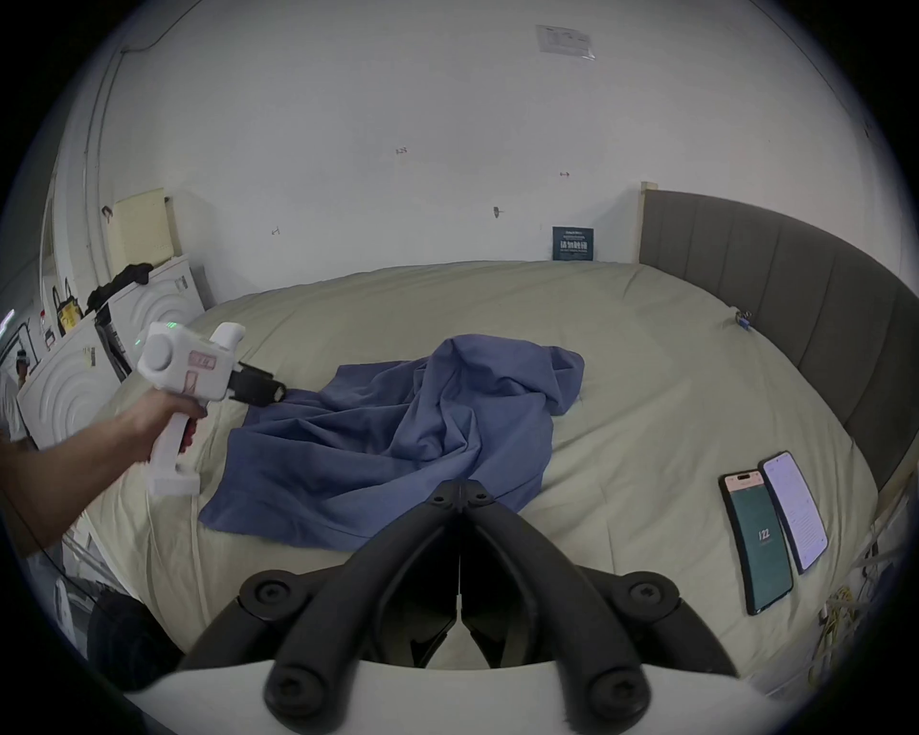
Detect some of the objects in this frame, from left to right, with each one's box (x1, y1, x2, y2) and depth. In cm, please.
1. blue cloth: [199, 334, 583, 550]; 23.9 cm
2. dark blue box: [552, 227, 594, 261]; 96.1 cm

